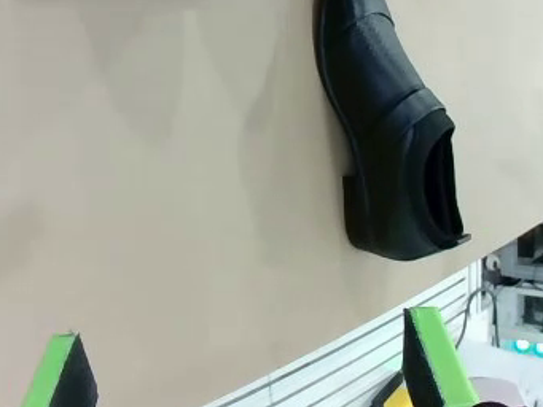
Is the spot at column 37, row 261 nearer to the camera than the spot at column 282, row 247, or the other way round?
The spot at column 37, row 261

Is the spot at column 535, row 78 nearer to the camera than the spot at column 236, row 78, or the other way round?
The spot at column 236, row 78

Is the spot at column 534, row 391 nearer to the camera than the spot at column 330, row 291, or the other way round?
The spot at column 330, row 291

What's the depth to the spot at column 266, row 161?
About 44.6 cm

distance from the spot at column 282, row 247 to the spot at column 266, row 161?
About 7.2 cm

What distance is there between the spot at column 534, row 391 and the spot at column 37, row 261?
About 77.4 cm

